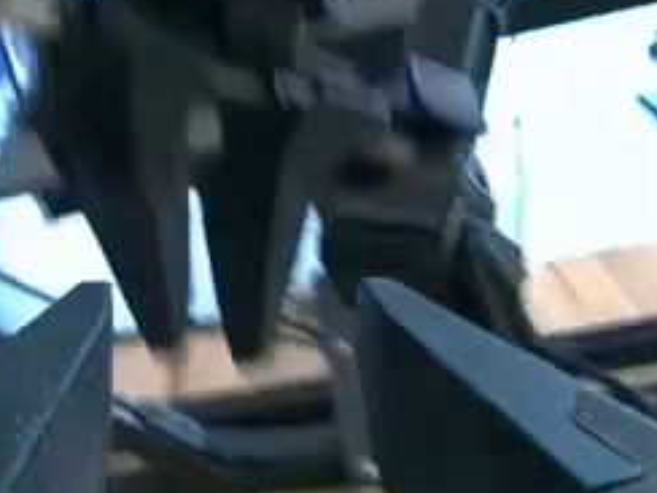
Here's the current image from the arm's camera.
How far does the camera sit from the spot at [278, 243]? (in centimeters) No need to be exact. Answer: 23 centimeters.
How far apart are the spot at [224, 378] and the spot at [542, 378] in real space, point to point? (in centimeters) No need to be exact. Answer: 52 centimeters.
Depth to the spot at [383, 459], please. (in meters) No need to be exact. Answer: 0.10 meters.
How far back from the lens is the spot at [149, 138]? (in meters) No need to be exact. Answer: 0.21 meters.
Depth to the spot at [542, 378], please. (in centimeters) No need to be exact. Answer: 8 centimeters.
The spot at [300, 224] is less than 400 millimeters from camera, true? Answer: Yep.
